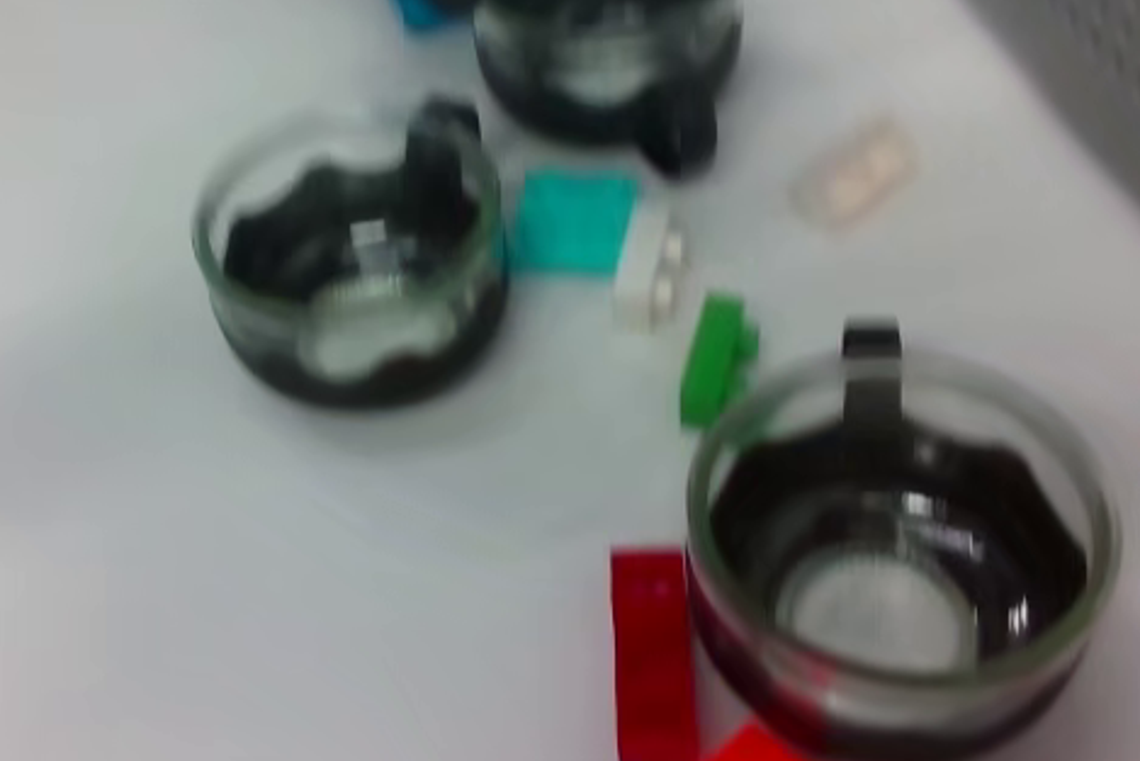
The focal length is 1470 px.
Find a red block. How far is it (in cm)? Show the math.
Position in the image: (652, 655)
Edge pixels: (616, 664), (692, 660)
Size in the image = √((692 - 616)² + (664 - 660)²) = 76 px
Actual size ≈ 1.5 cm
Depth = focal length · actual size / size in the image = 1470 · 1.5 / 76 = 29.0 cm
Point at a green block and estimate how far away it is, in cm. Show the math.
Position in the image: (723, 351)
Edge pixels: (700, 428), (739, 300)
Size in the image = √((739 - 700)² + (428 - 300)²) = 134 px
Actual size ≈ 3.4 cm
Depth = focal length · actual size / size in the image = 1470 · 3.4 / 134 = 37.3 cm
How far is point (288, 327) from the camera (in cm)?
34.0
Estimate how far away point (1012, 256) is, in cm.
37.1
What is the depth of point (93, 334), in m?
0.408
